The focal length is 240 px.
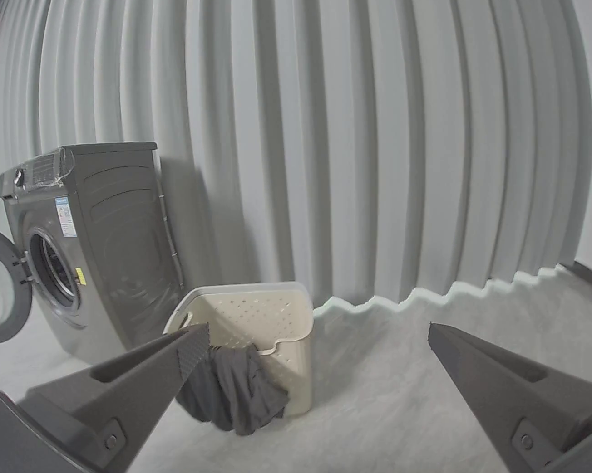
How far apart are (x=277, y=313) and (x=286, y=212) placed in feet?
1.452

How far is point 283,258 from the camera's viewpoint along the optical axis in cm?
108.0

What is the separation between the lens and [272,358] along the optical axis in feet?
1.771

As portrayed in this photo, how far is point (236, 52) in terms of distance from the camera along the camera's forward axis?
80.5 centimetres

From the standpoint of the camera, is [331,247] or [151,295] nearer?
[151,295]

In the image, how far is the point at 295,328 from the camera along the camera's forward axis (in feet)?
2.588

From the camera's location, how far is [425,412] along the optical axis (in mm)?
572

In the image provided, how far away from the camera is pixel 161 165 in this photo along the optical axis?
92.6cm

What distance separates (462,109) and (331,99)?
0.544m

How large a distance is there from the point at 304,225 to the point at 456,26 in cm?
109.1

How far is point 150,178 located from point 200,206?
28.4 cm

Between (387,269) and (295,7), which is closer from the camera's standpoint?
(295,7)

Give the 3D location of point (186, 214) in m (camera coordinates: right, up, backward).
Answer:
(-0.509, 0.093, -1.044)

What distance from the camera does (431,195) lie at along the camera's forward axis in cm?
92.9

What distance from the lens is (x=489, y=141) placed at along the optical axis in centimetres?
77.7

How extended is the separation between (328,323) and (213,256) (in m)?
0.610

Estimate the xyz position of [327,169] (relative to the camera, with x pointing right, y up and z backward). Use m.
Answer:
(0.130, 0.277, -0.947)

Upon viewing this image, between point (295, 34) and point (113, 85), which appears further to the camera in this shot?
point (113, 85)

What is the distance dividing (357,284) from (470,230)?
1.985 feet

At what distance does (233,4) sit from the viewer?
0.719m

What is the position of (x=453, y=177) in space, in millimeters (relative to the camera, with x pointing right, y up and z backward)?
(665, 237, -848)
